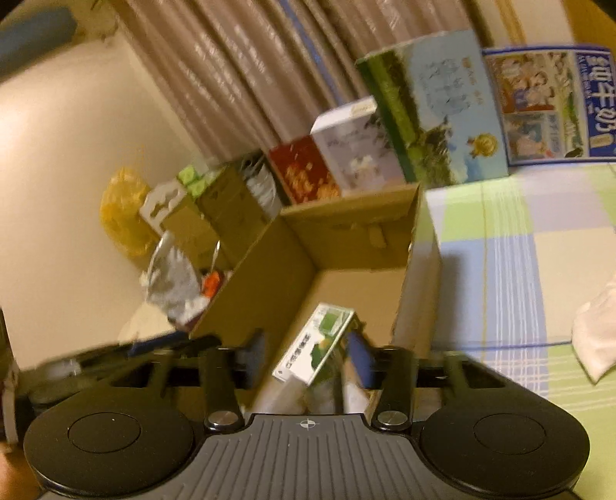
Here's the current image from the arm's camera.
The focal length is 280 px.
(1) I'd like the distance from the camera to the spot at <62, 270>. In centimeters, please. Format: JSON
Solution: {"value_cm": 110.9}
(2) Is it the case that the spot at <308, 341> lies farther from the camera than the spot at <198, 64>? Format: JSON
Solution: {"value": false}
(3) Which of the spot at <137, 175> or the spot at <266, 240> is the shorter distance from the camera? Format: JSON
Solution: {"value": "spot at <266, 240>"}
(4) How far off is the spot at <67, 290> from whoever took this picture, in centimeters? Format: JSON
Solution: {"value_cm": 113.1}
